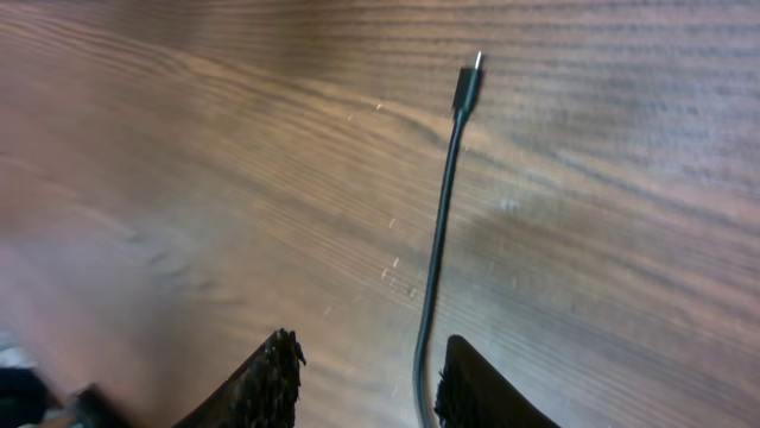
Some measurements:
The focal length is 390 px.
how far ahead of the gripper tips is the connector located at (470,73) along its axis
Answer in centimetres.
12.4

The connector located at (470,73) — how much sideways and how much up or down to line up? Answer in centimetres. Count right and up as positive.
(4.4, 5.5)

